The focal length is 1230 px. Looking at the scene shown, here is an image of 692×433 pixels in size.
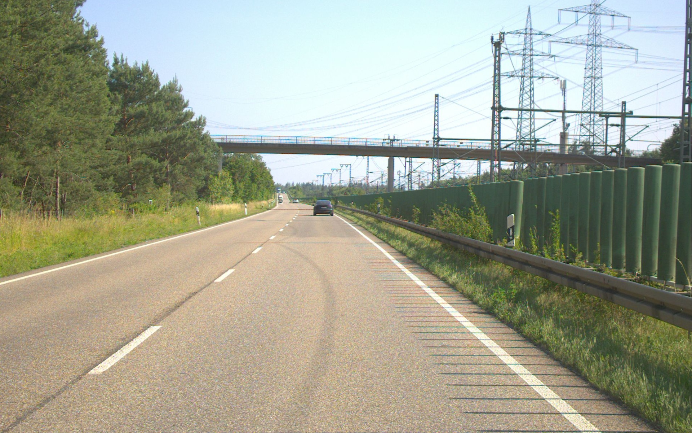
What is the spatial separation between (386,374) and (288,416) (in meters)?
2.34

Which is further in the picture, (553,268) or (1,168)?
(1,168)

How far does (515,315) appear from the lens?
15.8 m

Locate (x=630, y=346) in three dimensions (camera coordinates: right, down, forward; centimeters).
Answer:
(272, 127, 1171)

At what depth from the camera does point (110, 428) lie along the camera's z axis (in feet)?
27.0

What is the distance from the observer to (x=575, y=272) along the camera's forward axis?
53.1ft

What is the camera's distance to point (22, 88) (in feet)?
136

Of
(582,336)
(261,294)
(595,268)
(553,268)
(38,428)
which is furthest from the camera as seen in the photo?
(261,294)

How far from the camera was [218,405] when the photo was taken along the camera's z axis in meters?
9.21

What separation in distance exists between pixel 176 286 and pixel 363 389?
11821 mm

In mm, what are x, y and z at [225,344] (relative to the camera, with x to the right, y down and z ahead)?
(-1248, 1386, 13011)

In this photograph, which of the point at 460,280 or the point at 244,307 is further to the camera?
the point at 460,280

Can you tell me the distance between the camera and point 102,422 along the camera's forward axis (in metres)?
8.42

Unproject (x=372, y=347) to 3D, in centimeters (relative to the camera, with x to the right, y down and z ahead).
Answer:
(30, 140, 1288)

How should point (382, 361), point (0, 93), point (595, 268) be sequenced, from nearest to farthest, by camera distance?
point (382, 361) < point (595, 268) < point (0, 93)

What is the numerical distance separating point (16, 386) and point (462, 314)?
7.82 m

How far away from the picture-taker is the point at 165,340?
43.4 feet

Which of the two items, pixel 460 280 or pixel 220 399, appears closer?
pixel 220 399

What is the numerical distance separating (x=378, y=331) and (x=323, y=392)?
15.1 ft

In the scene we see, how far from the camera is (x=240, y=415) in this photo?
8675mm

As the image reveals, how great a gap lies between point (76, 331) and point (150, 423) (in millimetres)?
6082

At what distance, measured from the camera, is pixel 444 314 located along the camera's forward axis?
16.7 metres

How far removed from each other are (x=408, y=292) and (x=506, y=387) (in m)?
10.3
